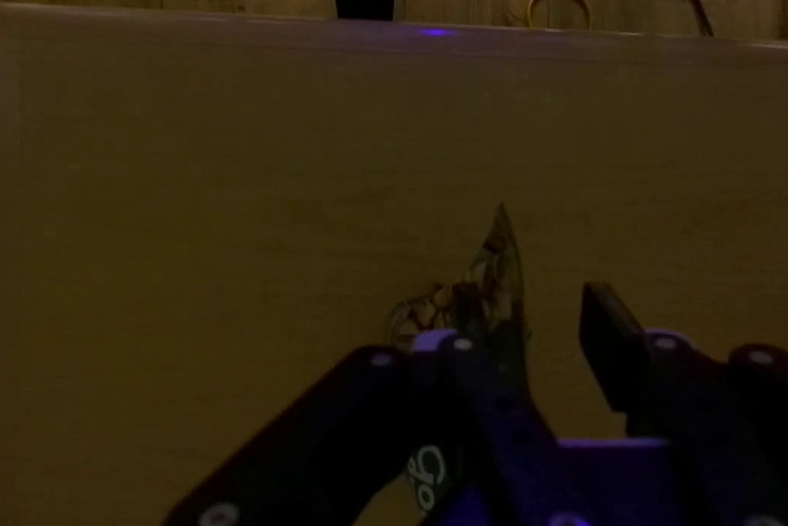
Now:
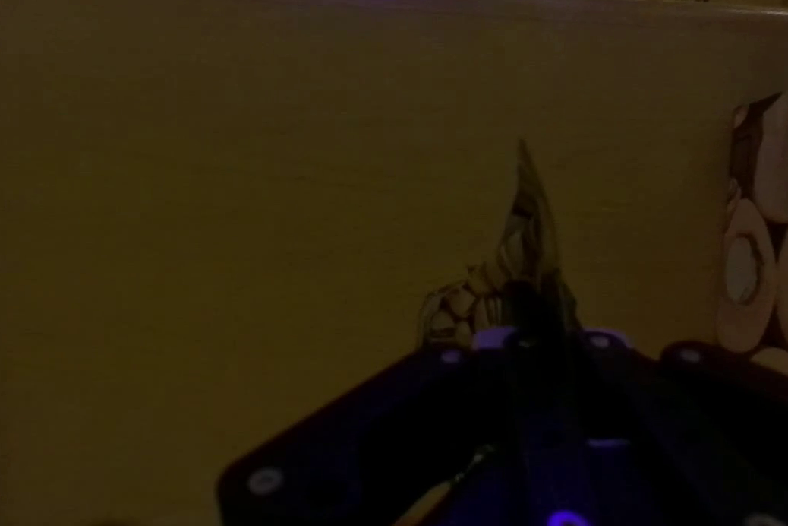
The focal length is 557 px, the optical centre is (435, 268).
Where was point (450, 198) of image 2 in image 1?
[567, 271]
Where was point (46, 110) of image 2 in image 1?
[81, 183]
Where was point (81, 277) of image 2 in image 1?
[117, 387]
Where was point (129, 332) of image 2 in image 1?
[177, 457]
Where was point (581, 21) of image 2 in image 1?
[702, 66]
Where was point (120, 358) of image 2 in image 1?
[164, 491]
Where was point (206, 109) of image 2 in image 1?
[276, 175]
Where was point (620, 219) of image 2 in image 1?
[764, 288]
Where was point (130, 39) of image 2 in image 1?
[186, 97]
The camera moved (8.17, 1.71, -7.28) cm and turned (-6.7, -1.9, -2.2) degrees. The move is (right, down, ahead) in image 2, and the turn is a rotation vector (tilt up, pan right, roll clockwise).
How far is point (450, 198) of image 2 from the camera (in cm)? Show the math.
In image 1: (567, 271)
Lens distortion: small
Corrected for the turn = (567, 271) rotated by (6.7, 1.9, 2.2) degrees = (589, 211)
Shift in x = 589 − 450 = 139 px
Pixels from centre = 589 − 435 = 154 px
Depth = (focal length × move right − pixels from centre × move ahead) ÷ shift = (557 × 8.17 − 154 × (-7.28)) ÷ 139 = (4550.69 − (-1121.12)) ÷ 139 = 5671.81 ÷ 139 = 40.8 cm
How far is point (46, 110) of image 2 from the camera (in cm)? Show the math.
In image 1: (81, 183)
Lens distortion: small
Corrected for the turn = (81, 183) rotated by (6.7, 1.9, 2.2) degrees = (102, 104)
Shift in x = 102 − 46 = 56 px
Pixels from centre = 102 − 435 = -333 px
Depth = (focal length × move right − pixels from centre × move ahead) ÷ shift = (557 × 8.17 − (-333) × (-7.28)) ÷ 56 = (4550.69 − 2424.24) ÷ 56 = 2126.45 ÷ 56 = 38.0 cm
